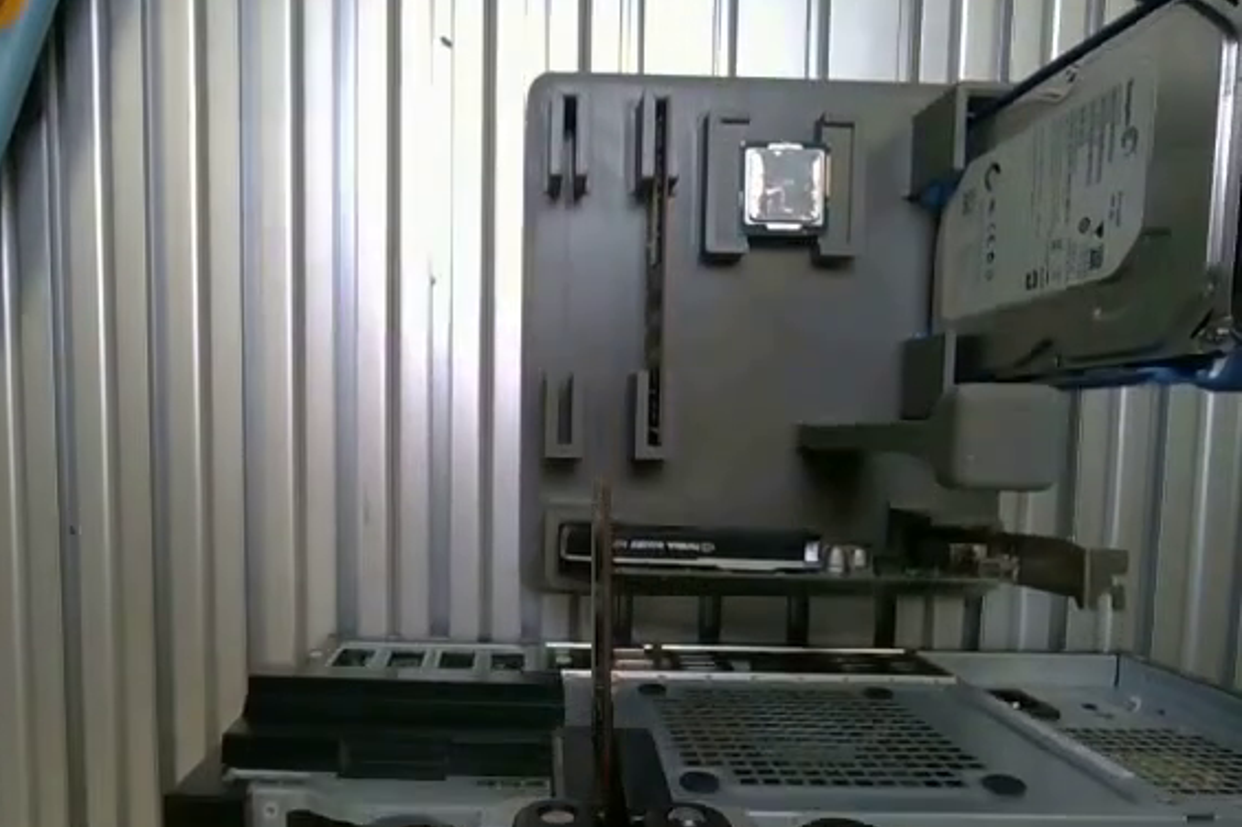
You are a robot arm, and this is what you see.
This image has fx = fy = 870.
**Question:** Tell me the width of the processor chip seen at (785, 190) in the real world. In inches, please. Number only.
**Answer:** 1.3

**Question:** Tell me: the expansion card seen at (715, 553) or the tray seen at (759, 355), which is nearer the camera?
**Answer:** expansion card

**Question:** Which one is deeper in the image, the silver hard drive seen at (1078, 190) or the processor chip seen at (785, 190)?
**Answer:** processor chip

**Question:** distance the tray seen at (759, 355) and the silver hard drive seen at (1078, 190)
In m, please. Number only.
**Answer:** 0.126

